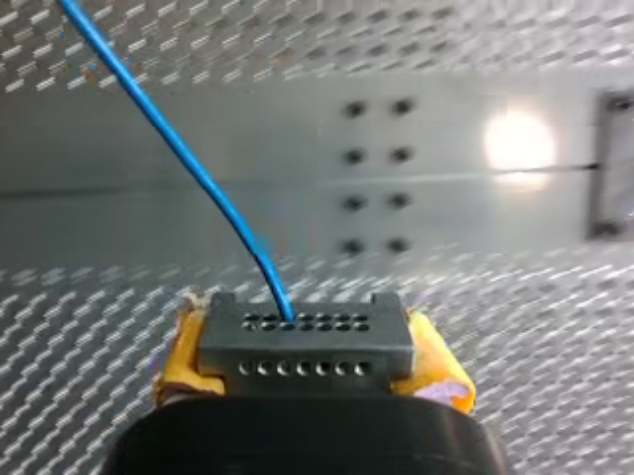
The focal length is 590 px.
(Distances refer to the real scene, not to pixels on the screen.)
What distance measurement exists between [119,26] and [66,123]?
70 millimetres

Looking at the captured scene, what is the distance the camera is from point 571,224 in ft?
1.333

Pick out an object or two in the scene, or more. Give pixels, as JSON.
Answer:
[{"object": "grey connector", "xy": [304, 347]}]

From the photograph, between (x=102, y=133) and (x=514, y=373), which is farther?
(x=514, y=373)

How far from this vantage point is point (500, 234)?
40.6cm

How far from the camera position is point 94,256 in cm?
39.9

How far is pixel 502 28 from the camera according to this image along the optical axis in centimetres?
38.1

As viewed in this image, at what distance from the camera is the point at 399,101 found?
38.8 centimetres

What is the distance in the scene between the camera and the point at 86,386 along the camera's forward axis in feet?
1.362

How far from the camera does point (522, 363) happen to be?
1.389 ft

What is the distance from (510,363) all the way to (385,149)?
175mm

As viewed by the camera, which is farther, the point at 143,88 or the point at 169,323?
the point at 169,323

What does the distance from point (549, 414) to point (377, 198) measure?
0.201 meters

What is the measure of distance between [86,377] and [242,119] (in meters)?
0.211

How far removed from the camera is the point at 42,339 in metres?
0.408

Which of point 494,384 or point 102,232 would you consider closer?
point 102,232

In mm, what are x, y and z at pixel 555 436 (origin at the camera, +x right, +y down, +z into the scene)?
(172, 144, 434)

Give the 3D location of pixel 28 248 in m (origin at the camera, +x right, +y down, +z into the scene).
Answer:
(-0.194, 0.007, 0.397)
